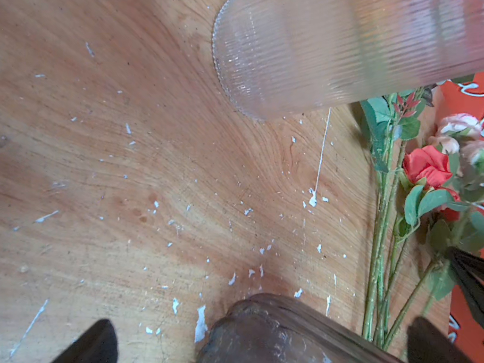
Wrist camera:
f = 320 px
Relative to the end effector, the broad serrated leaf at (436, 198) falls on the right.
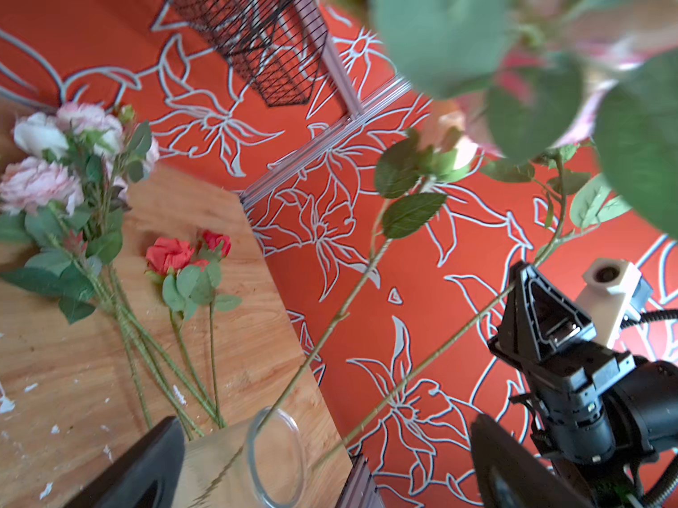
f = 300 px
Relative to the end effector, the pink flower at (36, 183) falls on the left.
